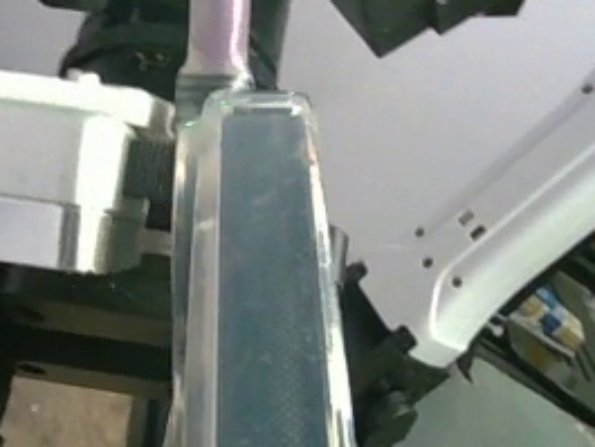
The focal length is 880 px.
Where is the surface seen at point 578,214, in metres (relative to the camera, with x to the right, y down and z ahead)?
(0.137, -0.004, 0.438)

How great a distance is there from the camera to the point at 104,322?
185 mm

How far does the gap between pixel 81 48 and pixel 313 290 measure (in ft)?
0.549

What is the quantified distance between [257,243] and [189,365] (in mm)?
12

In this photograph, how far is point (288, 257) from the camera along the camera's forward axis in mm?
76

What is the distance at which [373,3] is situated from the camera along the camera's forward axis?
226mm

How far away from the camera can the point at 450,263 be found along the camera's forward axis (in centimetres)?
45.2

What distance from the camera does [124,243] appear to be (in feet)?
0.445

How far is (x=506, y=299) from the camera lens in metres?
0.465

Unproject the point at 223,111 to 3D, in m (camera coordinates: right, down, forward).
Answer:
(-0.008, -0.011, 0.088)

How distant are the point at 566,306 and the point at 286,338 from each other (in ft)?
3.889

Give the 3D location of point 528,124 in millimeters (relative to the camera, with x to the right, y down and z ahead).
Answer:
(203, -87, 789)

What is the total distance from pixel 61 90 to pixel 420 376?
1.220ft

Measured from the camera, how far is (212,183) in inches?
3.24

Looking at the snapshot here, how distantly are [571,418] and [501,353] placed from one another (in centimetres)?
9.8

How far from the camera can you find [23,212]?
0.126 m

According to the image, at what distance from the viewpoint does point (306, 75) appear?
2.462ft
